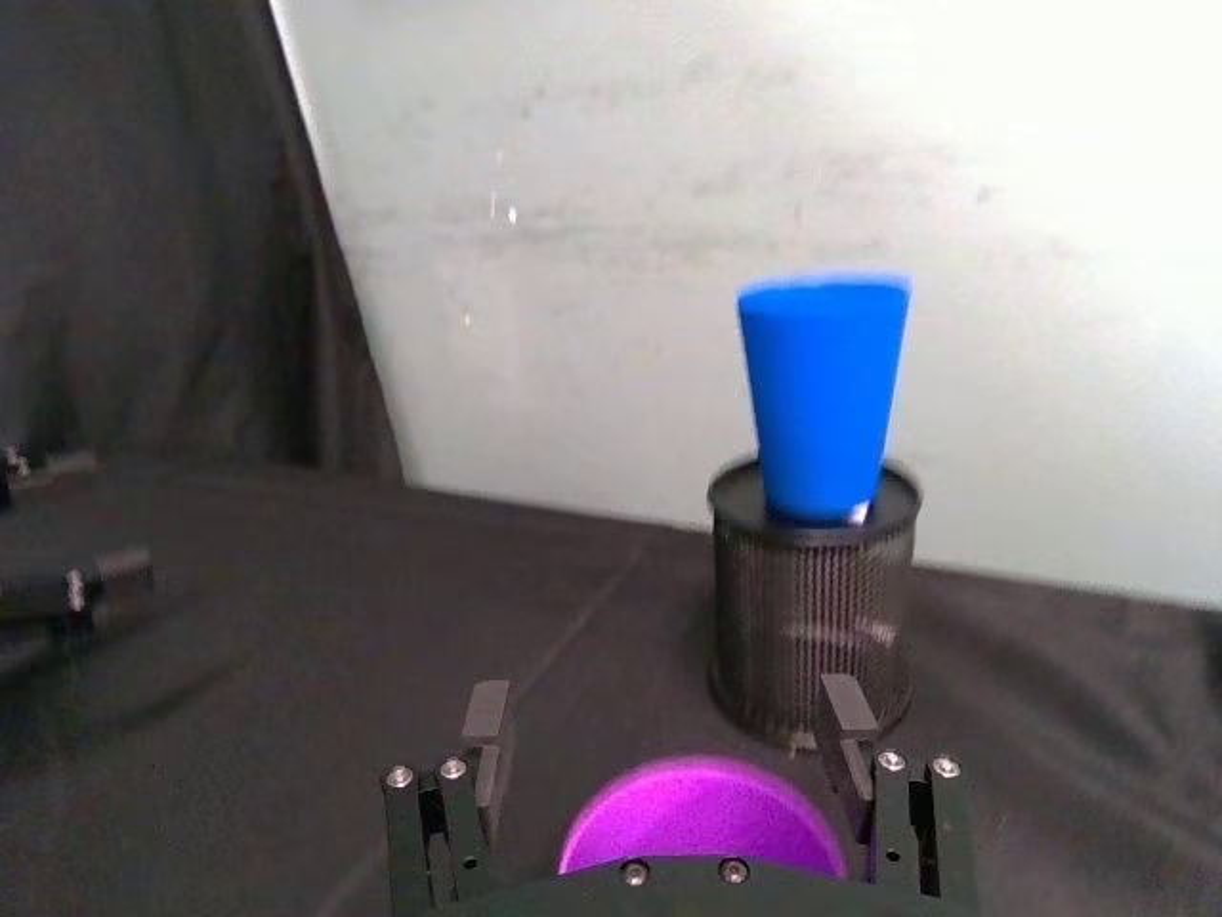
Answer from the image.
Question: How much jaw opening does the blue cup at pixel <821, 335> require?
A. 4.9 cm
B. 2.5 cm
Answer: A

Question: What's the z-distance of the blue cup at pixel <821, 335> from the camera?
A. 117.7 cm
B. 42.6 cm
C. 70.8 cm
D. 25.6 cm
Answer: D

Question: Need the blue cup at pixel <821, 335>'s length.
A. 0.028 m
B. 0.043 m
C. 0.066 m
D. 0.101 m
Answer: D

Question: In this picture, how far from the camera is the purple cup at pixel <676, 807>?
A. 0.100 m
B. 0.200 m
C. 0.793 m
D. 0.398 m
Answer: B

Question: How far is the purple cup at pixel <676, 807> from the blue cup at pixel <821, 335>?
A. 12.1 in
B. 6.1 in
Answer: B

